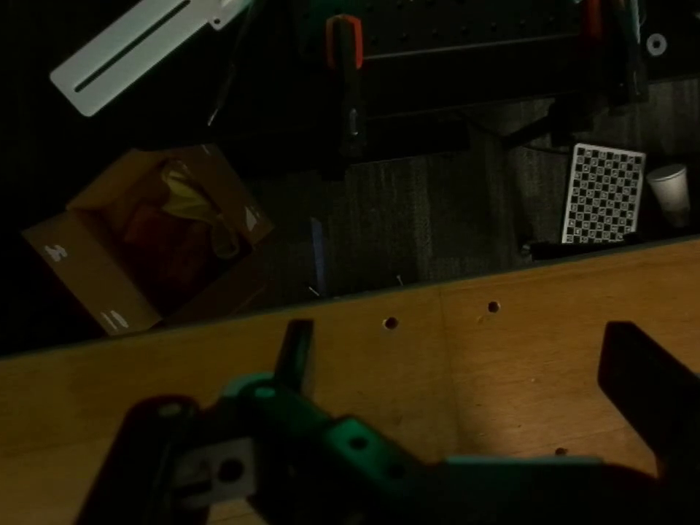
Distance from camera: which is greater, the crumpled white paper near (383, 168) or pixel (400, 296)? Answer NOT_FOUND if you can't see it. NOT_FOUND
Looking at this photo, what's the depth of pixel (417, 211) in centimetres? 137 cm.
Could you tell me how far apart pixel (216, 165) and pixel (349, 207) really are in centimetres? 35 cm.
